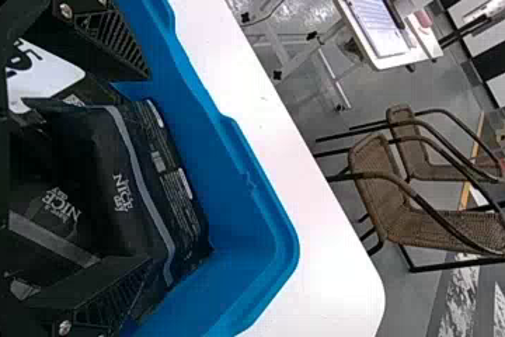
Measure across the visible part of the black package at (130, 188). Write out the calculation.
Physical span ≈ 12.6 cm
Opposite edges: (91, 107), (175, 280)
Span in the image = √((175 − 91)² + (280 − 107)²) = 192 px
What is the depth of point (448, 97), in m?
4.931
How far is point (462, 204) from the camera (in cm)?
337.5
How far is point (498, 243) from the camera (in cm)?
105.0
